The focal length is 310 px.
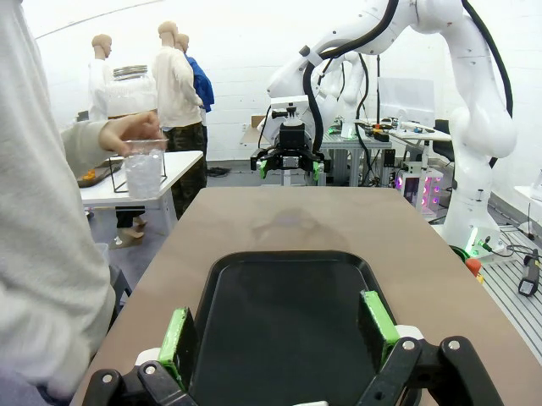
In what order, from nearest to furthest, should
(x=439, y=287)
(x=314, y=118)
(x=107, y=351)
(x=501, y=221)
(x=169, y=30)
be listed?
(x=107, y=351)
(x=439, y=287)
(x=314, y=118)
(x=169, y=30)
(x=501, y=221)

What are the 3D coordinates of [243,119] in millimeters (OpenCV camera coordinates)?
(-373, -1166, 3901)

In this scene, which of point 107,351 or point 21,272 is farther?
point 107,351

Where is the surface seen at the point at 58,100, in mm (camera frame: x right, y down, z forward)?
(-3290, -1673, 3712)

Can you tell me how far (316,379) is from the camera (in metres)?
0.31

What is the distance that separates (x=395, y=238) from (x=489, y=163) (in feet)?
1.22

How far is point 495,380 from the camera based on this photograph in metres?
0.26

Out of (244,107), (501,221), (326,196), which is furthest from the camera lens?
(244,107)

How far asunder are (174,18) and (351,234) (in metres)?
4.02

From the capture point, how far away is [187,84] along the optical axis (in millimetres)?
2021

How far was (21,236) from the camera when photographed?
0.28m

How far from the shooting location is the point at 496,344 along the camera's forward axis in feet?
1.02

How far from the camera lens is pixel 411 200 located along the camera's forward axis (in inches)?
97.25

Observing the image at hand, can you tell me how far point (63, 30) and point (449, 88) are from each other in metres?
5.70

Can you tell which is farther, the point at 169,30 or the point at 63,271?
the point at 169,30

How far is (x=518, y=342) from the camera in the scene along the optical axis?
30.4 cm

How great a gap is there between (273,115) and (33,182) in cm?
47.0

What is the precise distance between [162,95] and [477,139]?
6.653ft

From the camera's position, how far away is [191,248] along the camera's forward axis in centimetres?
58.3

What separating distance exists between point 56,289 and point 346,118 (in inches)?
89.55

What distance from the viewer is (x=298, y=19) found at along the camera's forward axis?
334.8cm

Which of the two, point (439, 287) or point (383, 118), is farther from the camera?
point (383, 118)

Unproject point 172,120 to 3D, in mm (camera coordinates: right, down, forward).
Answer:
(-721, -638, 2082)
